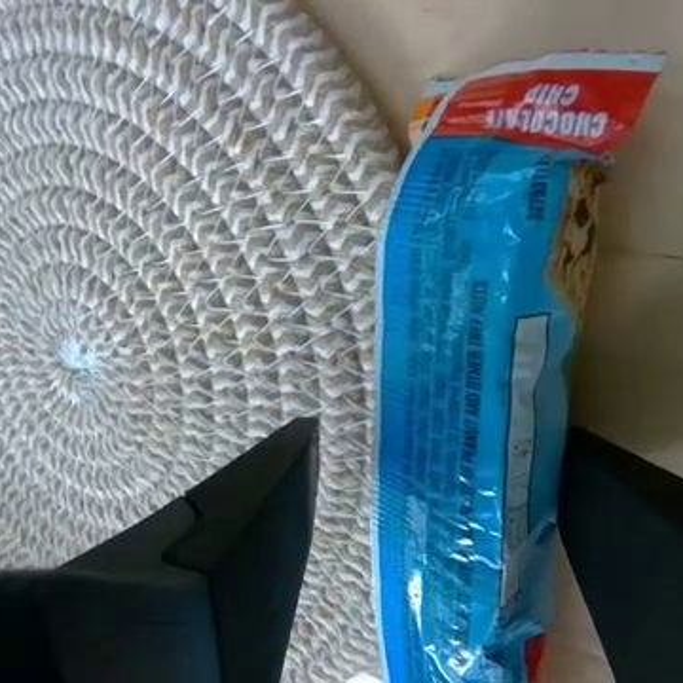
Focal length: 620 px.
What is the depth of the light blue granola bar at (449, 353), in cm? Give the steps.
Real span: about 2.7 cm
Endpoints: (378, 339), (568, 377)
Apparent span = sqrt((568 - 378)^2 + (377 - 339)^2) = 194 px
Distance = focal length * real span / apparent span = 620 * 2.7 / 194 = 8.6 cm
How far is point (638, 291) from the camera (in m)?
0.10
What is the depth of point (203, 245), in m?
0.13
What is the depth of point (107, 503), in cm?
16.9
